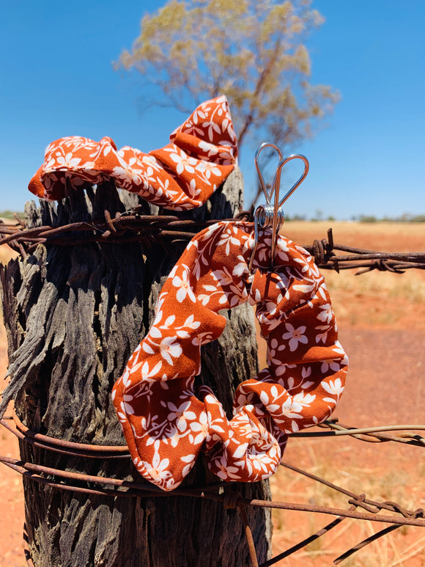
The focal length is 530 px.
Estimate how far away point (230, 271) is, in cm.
24.1
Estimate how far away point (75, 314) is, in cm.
27.7
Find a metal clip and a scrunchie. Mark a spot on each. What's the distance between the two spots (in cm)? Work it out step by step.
Metal clip: pixel (276, 209), depth ~ 22.4 cm
Scrunchie: pixel (259, 397), depth ~ 23.9 cm
Difference across the image ~ 8.3 cm
Depth difference = 23.9 - 22.4 = 1.5 cm
Straight-line distance = sqrt(difference across the image**2 + depth difference**2) = sqrt(8.3**2 + 1.5**2) = 8.4 cm
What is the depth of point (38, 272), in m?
0.29
